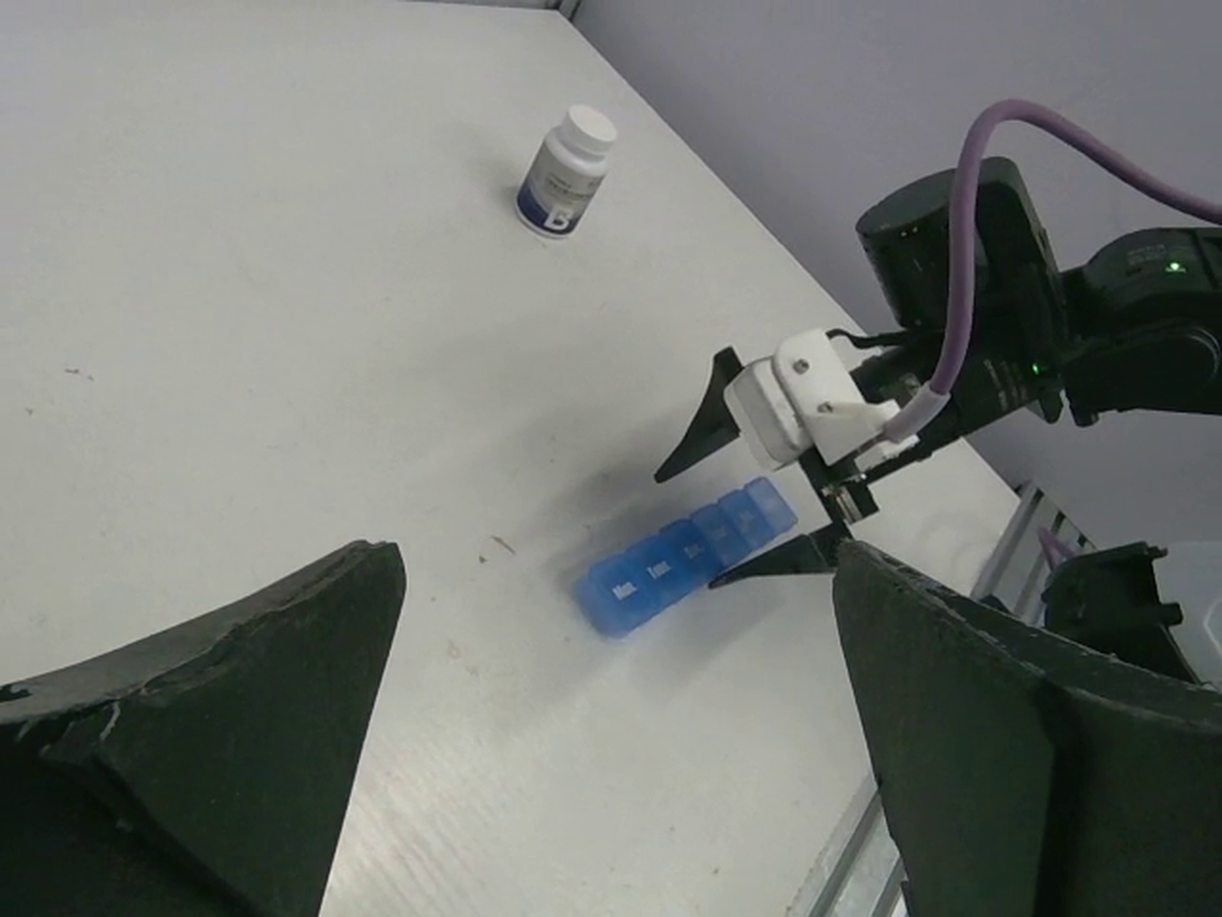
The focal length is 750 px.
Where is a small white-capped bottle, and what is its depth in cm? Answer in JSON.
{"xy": [566, 172], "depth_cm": 52.7}
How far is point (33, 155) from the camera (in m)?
0.396
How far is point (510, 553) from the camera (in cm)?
40.1
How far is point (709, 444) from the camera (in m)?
0.421
